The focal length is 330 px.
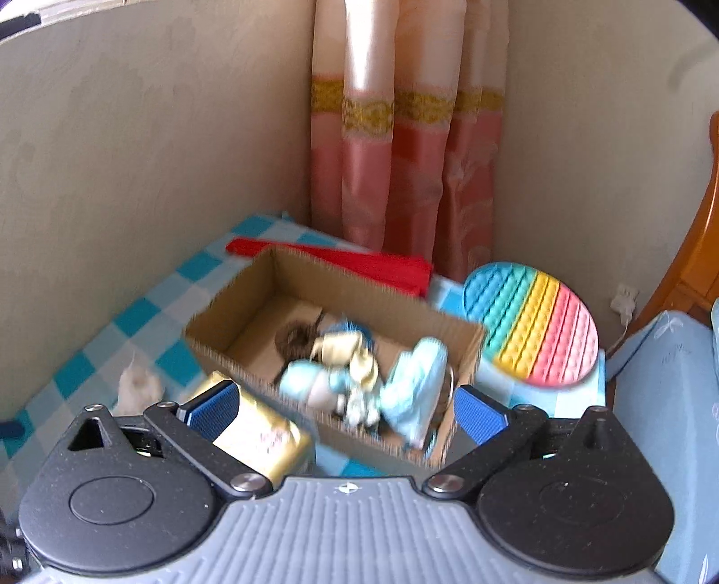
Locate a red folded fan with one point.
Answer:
(341,261)

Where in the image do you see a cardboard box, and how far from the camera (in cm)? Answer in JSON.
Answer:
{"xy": [251, 310], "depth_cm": 34.0}

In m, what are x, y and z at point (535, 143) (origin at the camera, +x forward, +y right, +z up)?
(0.759, 0.533, 0.471)

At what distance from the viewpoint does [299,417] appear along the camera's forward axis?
0.23m

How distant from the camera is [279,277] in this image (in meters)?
0.36

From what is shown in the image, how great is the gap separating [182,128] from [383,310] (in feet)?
1.07

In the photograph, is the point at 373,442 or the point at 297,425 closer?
the point at 373,442

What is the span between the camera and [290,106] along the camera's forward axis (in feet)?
1.57

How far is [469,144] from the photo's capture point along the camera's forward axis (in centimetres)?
59.2

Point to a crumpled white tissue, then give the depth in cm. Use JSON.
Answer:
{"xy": [137, 387], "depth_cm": 25.3}

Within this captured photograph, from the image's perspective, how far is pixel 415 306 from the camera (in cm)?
29.2

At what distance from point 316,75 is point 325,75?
18 millimetres

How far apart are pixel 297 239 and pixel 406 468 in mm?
351

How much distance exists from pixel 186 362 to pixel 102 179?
0.732ft

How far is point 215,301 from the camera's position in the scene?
0.921ft

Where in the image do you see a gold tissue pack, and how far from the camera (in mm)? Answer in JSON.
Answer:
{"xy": [258, 431], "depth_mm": 207}

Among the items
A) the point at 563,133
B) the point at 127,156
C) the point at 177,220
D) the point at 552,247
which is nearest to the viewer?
the point at 127,156

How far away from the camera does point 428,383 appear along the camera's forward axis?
0.852 ft

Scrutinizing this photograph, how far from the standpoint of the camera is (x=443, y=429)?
0.23 m

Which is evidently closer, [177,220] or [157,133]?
[157,133]

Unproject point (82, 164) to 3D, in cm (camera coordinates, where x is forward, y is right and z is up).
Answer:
(23.5, -27.4, 14.8)
